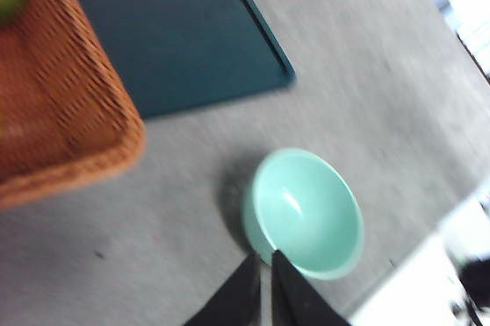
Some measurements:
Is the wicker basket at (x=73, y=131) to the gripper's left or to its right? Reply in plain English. I'd say left.
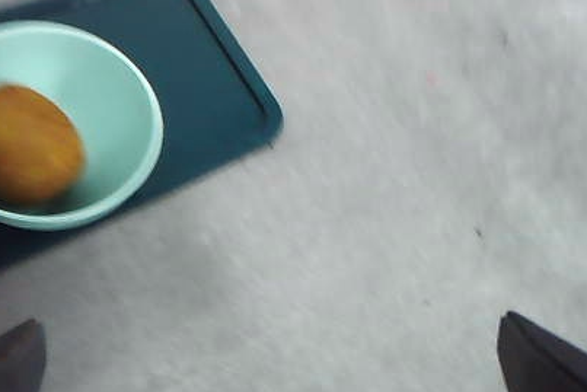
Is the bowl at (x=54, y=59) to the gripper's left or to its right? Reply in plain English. I'd say left.
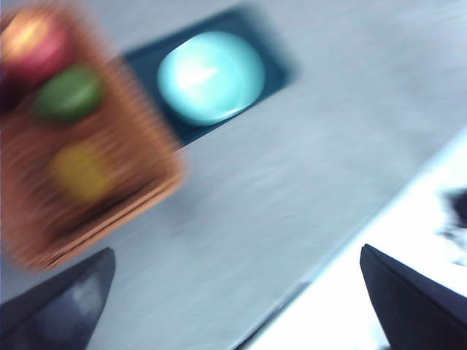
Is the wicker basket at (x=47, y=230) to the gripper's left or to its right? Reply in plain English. I'd say left.
